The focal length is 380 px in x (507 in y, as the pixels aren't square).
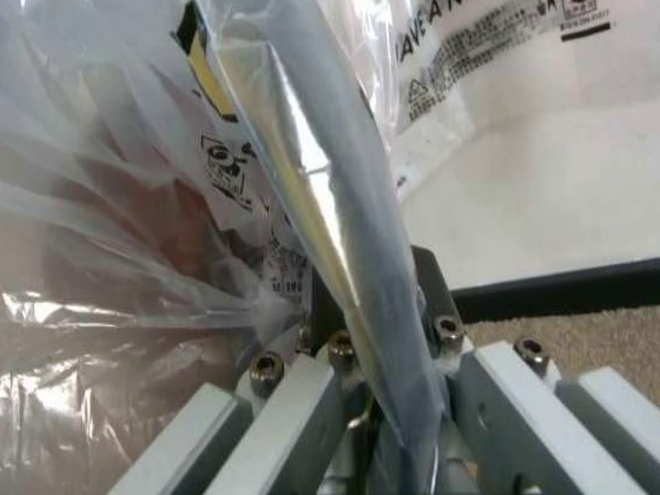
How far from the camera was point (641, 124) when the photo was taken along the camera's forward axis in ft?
1.148

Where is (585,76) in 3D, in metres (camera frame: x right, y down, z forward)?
(0.217, -0.109, 0.324)

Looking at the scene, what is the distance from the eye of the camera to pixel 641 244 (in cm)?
40.8

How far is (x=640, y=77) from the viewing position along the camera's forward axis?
0.296 m

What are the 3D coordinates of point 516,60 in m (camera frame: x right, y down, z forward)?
(0.174, -0.131, 0.355)

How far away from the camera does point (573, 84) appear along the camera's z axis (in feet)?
1.098

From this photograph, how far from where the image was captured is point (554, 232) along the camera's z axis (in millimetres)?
441

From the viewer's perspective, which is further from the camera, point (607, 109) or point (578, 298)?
point (578, 298)

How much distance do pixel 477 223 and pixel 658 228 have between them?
0.174 m

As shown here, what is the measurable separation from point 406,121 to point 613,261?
26.4 centimetres

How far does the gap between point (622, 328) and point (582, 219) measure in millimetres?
110

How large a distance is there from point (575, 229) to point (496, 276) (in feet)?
0.347

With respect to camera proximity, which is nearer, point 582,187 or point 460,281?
point 582,187

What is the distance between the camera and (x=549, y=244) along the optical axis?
1.484ft

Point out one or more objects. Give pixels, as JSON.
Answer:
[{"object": "garbage bag", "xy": [303, 190]}]

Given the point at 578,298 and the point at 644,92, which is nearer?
the point at 644,92

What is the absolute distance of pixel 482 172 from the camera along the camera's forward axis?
43.7cm

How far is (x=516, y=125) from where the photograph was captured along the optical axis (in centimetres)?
39.3
